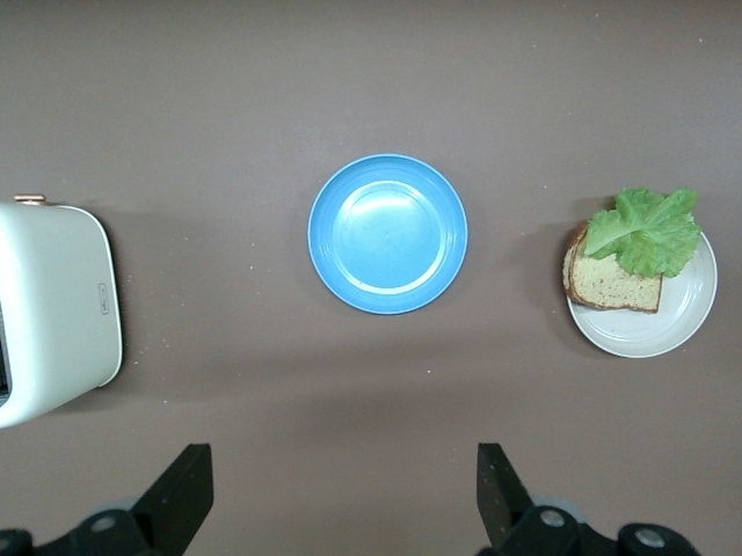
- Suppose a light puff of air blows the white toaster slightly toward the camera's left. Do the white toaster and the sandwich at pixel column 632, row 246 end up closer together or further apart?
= further apart
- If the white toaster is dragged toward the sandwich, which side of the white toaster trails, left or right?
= left
